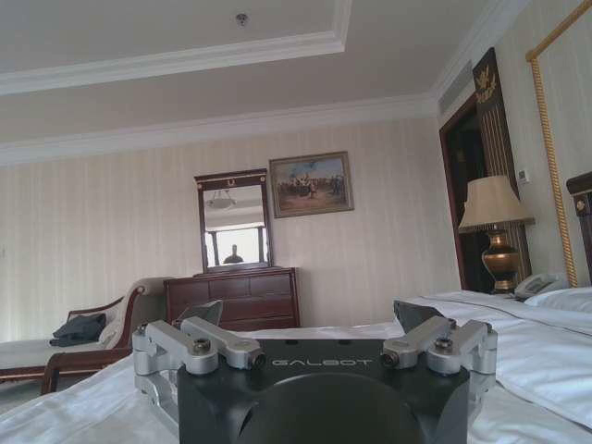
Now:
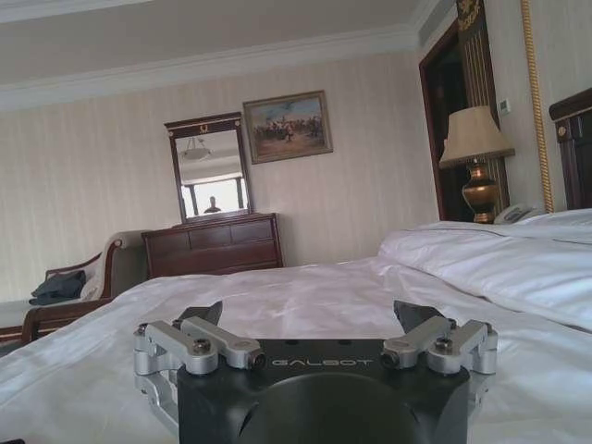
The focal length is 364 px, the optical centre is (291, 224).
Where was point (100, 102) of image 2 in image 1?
[137, 154]
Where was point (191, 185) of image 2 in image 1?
[214, 232]
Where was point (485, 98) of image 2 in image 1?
[503, 168]
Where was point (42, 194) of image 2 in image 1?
[74, 237]
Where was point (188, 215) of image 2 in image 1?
[209, 265]
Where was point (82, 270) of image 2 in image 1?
[103, 313]
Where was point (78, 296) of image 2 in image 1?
[96, 339]
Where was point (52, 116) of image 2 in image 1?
[93, 165]
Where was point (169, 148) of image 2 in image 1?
[197, 200]
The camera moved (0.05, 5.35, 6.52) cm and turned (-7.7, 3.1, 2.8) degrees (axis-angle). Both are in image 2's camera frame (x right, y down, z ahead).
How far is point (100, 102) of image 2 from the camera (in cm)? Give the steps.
Match in image 1: (137, 154)
Lens distortion: small
Without the rotation = (137, 154) rotated by (7.7, -3.1, -2.8) degrees = (103, 108)
Parallax in y = 108 - 102 = 6 px, too small to triangulate
Depth by eye ~ 354.2 cm
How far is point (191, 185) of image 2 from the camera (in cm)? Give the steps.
Match in image 1: (214, 232)
Lens distortion: small
Without the rotation = (214, 232) rotated by (7.7, -3.1, -2.8) degrees = (192, 187)
Parallax in y = 187 - 185 = 2 px, too small to triangulate
Depth by eye ~ 351.5 cm
